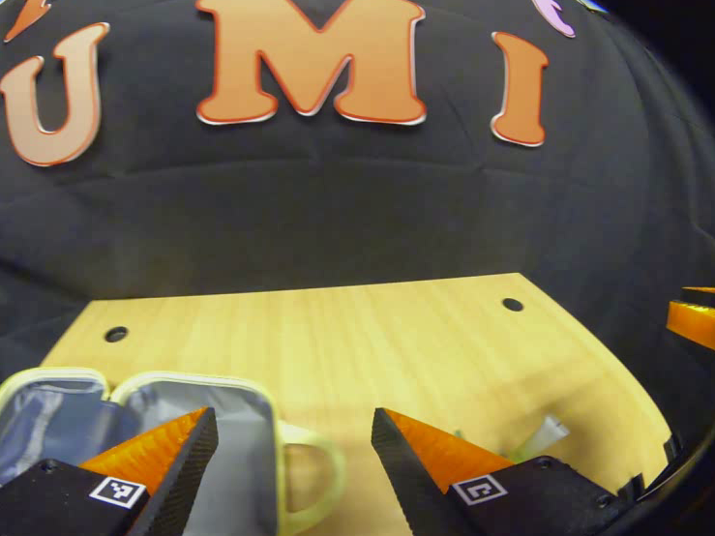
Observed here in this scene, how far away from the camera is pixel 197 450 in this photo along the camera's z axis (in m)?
0.098

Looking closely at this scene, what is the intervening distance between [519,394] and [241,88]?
677mm

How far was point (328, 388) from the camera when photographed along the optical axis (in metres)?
0.419

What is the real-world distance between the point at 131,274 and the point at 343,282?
0.460m

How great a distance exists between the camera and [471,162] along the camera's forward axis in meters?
0.560

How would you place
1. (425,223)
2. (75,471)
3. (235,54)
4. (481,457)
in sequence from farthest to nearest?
1. (425,223)
2. (235,54)
3. (481,457)
4. (75,471)

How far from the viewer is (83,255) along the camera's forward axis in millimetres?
455

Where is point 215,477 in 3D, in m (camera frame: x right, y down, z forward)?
(-0.147, 0.273, 0.248)

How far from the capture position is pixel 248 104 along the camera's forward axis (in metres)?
0.381

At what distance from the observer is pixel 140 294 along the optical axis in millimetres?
553

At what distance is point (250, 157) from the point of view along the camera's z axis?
0.451 metres

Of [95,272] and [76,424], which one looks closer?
[76,424]

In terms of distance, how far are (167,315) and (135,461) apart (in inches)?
21.47

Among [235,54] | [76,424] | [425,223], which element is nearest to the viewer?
[76,424]

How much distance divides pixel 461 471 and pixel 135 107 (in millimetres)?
586

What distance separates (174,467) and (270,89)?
49.5 centimetres

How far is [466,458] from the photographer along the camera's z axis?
9.4 centimetres

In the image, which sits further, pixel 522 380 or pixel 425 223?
pixel 425 223

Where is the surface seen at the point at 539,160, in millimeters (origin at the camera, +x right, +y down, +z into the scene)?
(440, -283, 594)

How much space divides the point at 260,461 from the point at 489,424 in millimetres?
315

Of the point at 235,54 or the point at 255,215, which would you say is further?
the point at 255,215

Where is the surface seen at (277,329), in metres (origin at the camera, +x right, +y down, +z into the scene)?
(-0.142, 0.126, 0.530)

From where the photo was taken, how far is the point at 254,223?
53.2 cm
